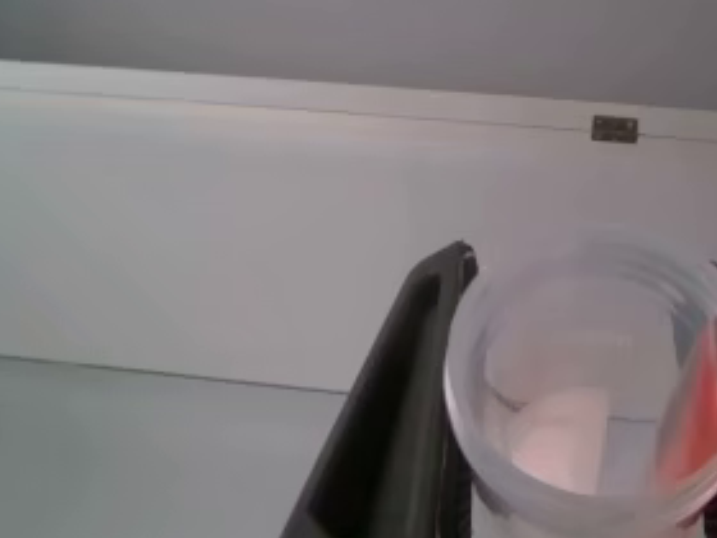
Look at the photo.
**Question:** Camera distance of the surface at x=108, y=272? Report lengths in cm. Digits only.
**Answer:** 105.3

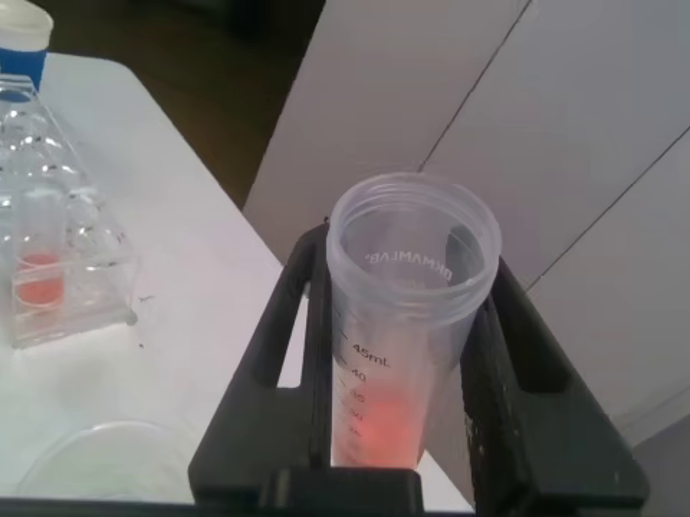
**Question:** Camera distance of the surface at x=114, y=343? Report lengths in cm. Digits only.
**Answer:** 35.7

